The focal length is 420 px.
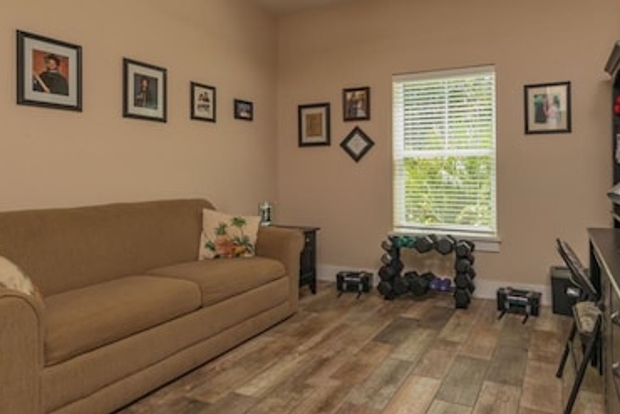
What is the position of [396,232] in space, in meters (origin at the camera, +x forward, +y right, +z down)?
(4.08, 0.87, 0.23)

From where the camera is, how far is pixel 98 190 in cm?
314

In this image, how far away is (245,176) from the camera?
173 inches

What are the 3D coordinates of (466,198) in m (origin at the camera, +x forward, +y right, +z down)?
(3.77, 1.47, -0.09)

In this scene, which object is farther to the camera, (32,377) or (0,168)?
(0,168)

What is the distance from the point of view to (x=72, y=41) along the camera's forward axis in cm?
291

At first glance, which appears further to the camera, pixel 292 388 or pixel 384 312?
pixel 384 312

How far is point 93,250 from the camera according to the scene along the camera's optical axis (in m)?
2.83

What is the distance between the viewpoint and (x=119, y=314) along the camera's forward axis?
2276 millimetres

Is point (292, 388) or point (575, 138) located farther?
point (575, 138)

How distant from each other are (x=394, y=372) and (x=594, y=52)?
2.91 m

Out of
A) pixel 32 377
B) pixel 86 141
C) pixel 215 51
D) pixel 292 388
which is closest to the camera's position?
pixel 32 377

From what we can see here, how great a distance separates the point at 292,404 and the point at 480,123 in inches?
109

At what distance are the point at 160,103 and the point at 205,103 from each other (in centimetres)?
47

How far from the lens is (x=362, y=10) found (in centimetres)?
411

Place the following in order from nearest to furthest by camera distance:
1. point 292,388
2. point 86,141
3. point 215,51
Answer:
1. point 292,388
2. point 86,141
3. point 215,51

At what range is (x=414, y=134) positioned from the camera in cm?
398

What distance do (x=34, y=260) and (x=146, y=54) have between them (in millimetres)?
1681

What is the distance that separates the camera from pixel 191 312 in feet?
8.71

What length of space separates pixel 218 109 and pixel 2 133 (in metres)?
1.72

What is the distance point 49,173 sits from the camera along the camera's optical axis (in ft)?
9.43

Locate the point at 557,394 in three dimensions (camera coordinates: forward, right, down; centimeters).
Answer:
(211, 128, 96)

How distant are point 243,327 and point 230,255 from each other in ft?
2.03
